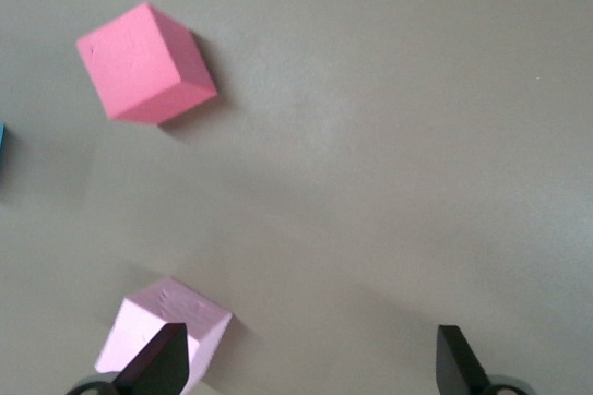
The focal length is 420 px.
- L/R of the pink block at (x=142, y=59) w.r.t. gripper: Left.
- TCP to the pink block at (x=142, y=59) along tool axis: 132 mm.
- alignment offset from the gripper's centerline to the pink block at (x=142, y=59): 122 mm to the left, 139 mm up.
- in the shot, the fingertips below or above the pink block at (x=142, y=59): Below.
